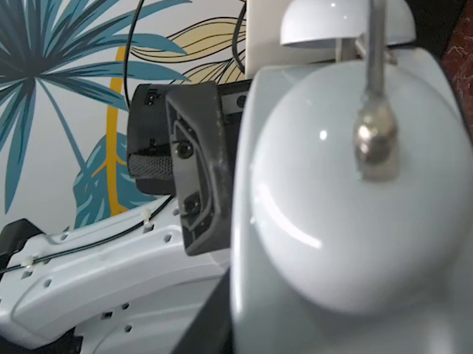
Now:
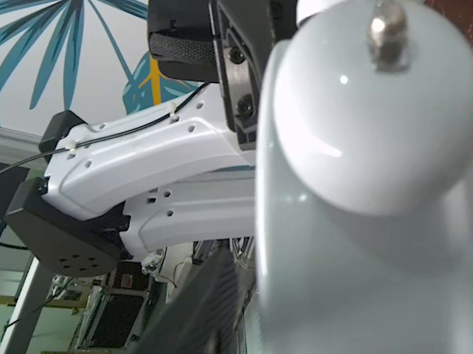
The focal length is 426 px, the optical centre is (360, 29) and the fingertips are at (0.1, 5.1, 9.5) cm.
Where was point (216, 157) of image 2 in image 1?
[192, 267]
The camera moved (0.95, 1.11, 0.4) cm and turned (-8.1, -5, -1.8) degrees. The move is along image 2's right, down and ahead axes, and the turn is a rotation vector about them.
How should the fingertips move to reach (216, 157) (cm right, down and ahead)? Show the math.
Same point in image 1: (192, 267)
Lens distortion: small, but non-square pixels can throw off triangulation
Estimated depth ≈ 33.0 cm
Right of the camera ≈ -11.2 cm
Down from the camera ≈ 9.3 cm
Offset = (right, down, depth) − fingertips = (-11.2, 9.3, 33.0) − (0.1, 5.1, 9.5) = (-11.3, 4.2, 23.5) cm
Between the fingers? no
